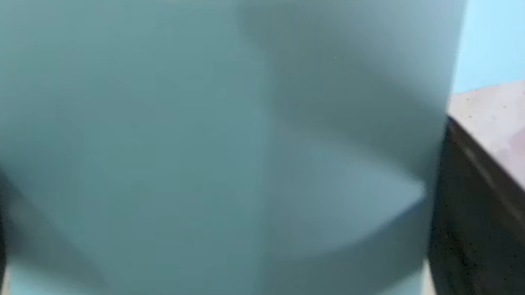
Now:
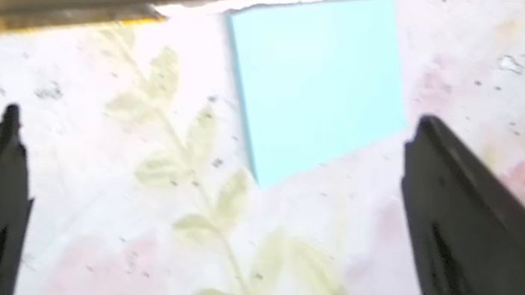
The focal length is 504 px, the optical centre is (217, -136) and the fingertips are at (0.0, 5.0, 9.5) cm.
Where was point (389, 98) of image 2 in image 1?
[519, 50]
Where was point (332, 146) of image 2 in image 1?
[469, 81]
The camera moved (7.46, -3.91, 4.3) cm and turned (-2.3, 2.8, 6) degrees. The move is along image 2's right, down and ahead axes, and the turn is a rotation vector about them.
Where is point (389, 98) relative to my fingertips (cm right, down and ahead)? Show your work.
Match in image 1: (519, 50)
Lens distortion: small
Without the rotation = (519, 50) rotated by (2.3, -2.8, -6) degrees = (499, -7)
Disparity in x = 499 - 389 = 110 px
Pixels from centre = 499 - 217 = 282 px
Depth = (focal length * move right - pixels from centre * move ahead) / disparity = (504 * 7.46 - 282 * 4.3) / 110 = (3759.84 - 1212.6) / 110 = 2547.24 / 110 = 23.2 cm
Right of the camera ~ 7.9 cm
Down from the camera ~ 10.1 cm
From the fingertips = (right, down, depth) - fingertips = (7.9, 10.1, 23.2) - (0.0, 5.0, 9.5) = (7.9, 5.1, 13.7) cm
If I closed now, would that point be between the fingertips? no
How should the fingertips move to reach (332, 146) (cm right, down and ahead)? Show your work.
Match in image 1: (469, 81)
Lens distortion: small
Without the rotation = (469, 81) rotated by (2.3, -2.8, -6) degrees = (455, 28)
Disparity in x = 455 - 332 = 123 px
Pixels from centre = 455 - 217 = 238 px
Depth = (focal length * move right - pixels from centre * move ahead) / disparity = (504 * 7.46 - 238 * 4.3) / 123 = (3759.84 - 1023.4) / 123 = 2736.44 / 123 = 22.2 cm
Right of the camera ~ 5.1 cm
Down from the camera ~ 11.6 cm
From the fingertips = (right, down, depth) - fingertips = (5.1, 11.6, 22.2) - (0.0, 5.0, 9.5) = (5.1, 6.6, 12.7) cm
If I closed now, would that point be between the fingertips? no
